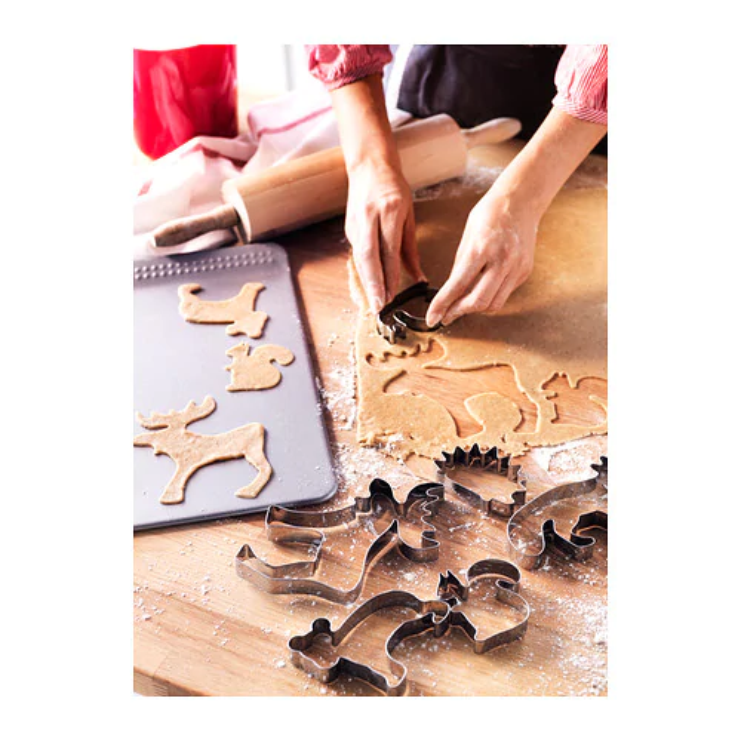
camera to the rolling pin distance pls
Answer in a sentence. The camera sees the rolling pin at a depth of 1.35 meters.
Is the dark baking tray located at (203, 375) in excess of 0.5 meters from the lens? Yes.
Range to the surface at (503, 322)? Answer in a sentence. The distance between the lens and the surface at (503, 322) is 1.26 meters.
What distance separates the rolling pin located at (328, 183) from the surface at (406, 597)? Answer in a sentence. The distance of the rolling pin located at (328, 183) from the surface at (406, 597) is about 0.50 meters.
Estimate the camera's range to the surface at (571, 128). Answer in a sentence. The surface at (571, 128) is at a depth of 1.26 meters.
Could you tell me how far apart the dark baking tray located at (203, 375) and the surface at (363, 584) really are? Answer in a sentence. Measured in 3D, the distance from the dark baking tray located at (203, 375) to the surface at (363, 584) is 0.28 meters.
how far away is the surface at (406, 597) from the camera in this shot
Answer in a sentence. The surface at (406, 597) has a depth from the camera of 1.02 meters.
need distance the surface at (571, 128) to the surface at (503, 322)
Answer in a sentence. As the crow flies, the surface at (571, 128) to the surface at (503, 322) is 0.19 meters.
